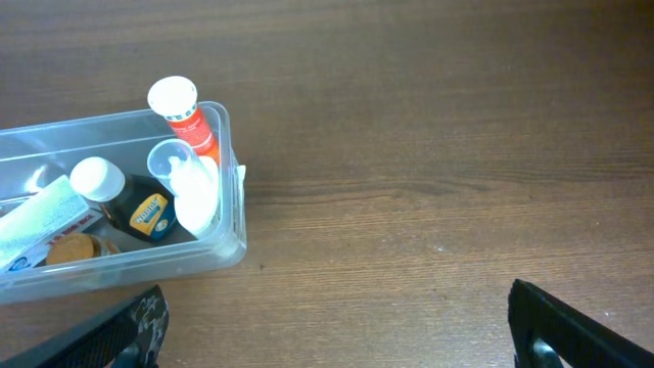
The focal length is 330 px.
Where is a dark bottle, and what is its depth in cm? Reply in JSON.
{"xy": [133, 197], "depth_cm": 27.5}
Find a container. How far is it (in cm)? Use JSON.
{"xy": [44, 148], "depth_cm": 31.2}
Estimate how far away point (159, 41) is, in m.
0.476
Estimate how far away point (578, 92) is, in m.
0.413
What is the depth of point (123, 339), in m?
0.076
